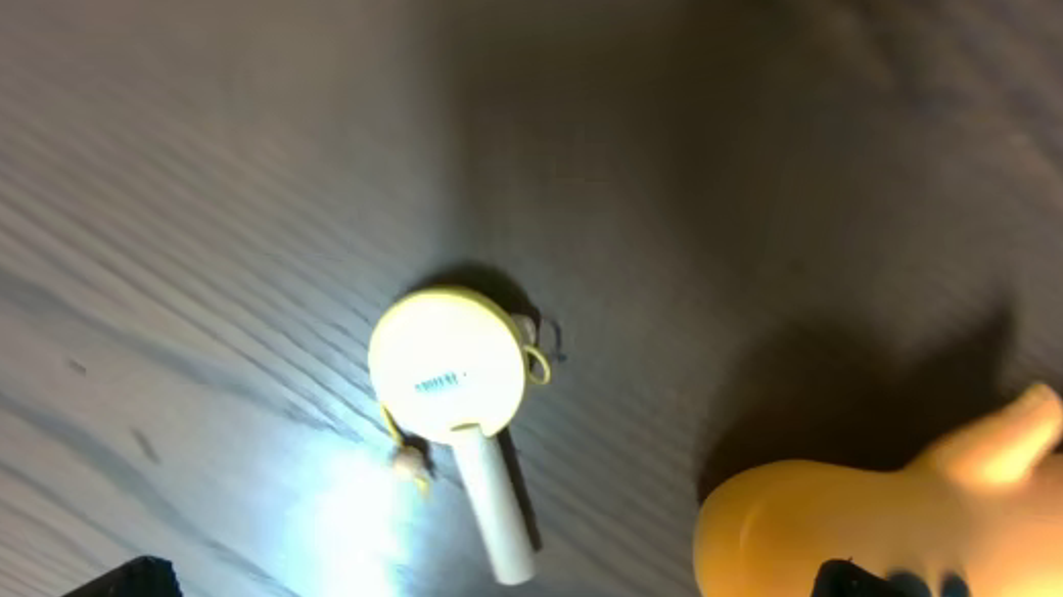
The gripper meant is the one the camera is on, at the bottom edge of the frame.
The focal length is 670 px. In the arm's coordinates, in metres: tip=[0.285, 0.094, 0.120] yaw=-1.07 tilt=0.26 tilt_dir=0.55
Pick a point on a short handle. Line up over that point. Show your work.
Short handle: pixel (481, 461)
Where the gripper would land: (485, 397)
Offset right in the image: about -0.002 m
Offset up in the image: about -0.022 m
Image right, in the arm's axes = (cos(yaw), sin(yaw)) = (cos(-1.07), sin(-1.07)) = (0.480, -0.877)
Image up, in the arm's axes = (-sin(yaw), cos(yaw)) = (0.877, 0.480)
Move = offset right * image right + offset up * image up = -0.002 * (0.480, -0.877) + (-0.022) * (0.877, 0.480) = (-0.020, -0.009) m
New position = tip + move = (0.285, 0.094) + (-0.020, -0.009) = (0.265, 0.085) m
Length of the move = sqrt((-0.020)^2 + (-0.009)^2) = 0.022 m
Lined up before moving (within 0.02 m)? 0.022 >= 0.02, so no
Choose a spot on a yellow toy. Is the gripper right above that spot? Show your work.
Yellow toy: pixel (990, 526)
Where the gripper would land: (485, 397)
Offset right in the image: about 0.124 m
Offset up in the image: about -0.018 m
Image right, in the arm's axes = (cos(yaw), sin(yaw)) = (cos(-1.07), sin(-1.07)) = (0.480, -0.877)
Image up, in the arm's axes = (-sin(yaw), cos(yaw)) = (0.877, 0.480)
Move = offset right * image right + offset up * image up = 0.124 * (0.480, -0.877) + (-0.018) * (0.877, 0.480) = (0.044, -0.117) m
New position = tip + move = (0.285, 0.094) + (0.044, -0.117) = (0.329, -0.023) m
Length of the move = sqrt(0.044^2 + (-0.117)^2) = 0.125 m
Lined up (within 0.02 m)? 0.125 >= 0.02, so no
